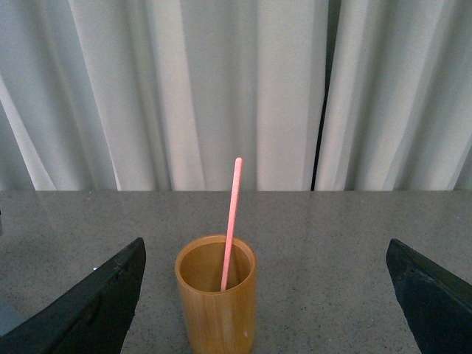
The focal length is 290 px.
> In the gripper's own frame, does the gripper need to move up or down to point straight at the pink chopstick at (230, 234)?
Down
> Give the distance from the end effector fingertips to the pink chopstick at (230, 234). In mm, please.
Around 217 mm
